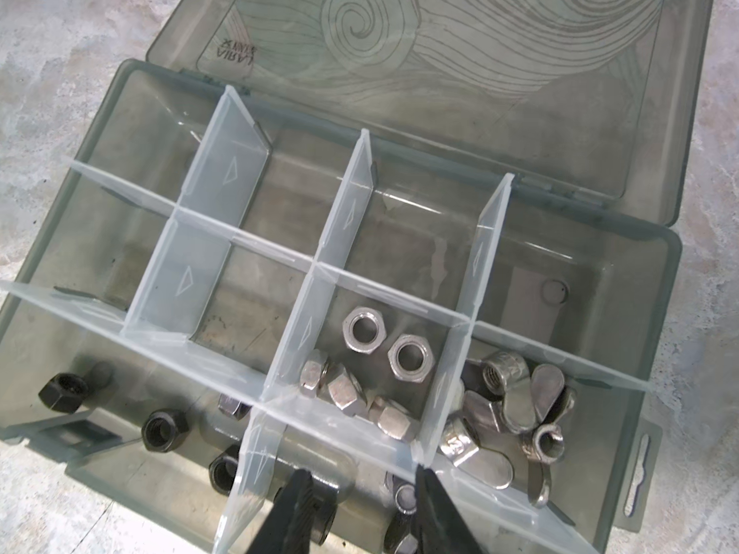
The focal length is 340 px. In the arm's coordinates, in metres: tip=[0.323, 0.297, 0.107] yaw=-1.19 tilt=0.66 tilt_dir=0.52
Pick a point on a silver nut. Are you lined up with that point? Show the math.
Silver nut: pixel (408, 354)
Going straight down, the gripper lands at: (367, 450)
Error right in the image ~ 0.020 m
Error up in the image ~ 0.036 m
Image right, in the arm's axes = (cos(yaw), sin(yaw)) = (cos(-1.19), sin(-1.19)) = (0.372, -0.928)
Image up, in the arm's axes = (-sin(yaw), cos(yaw)) = (0.928, 0.372)
Move = error right * image right + error up * image up = 0.020 * (0.372, -0.928) + 0.036 * (0.928, 0.372) = (0.041, -0.005) m
Goal = tip + move = (0.323, 0.297) + (0.041, -0.005) = (0.364, 0.292) m
Distance to move = sqrt(0.041**2 + (-0.005)**2) = 0.041 m
Lined up (within 0.02 m)? 0.041 >= 0.02, so no
